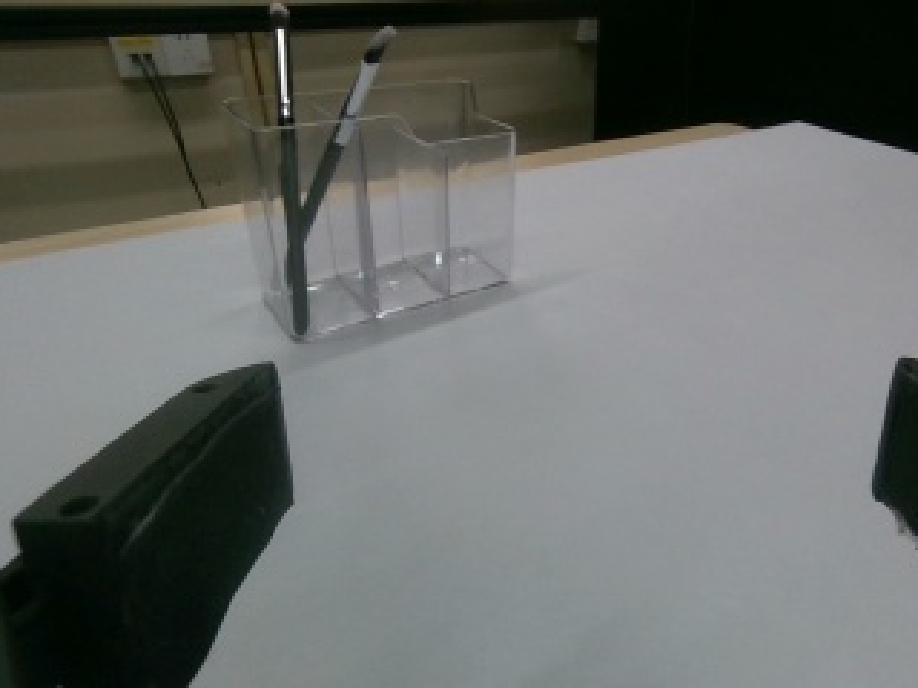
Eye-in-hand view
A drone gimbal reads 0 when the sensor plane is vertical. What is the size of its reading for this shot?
about 33°
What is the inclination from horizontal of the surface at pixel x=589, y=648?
about 0°
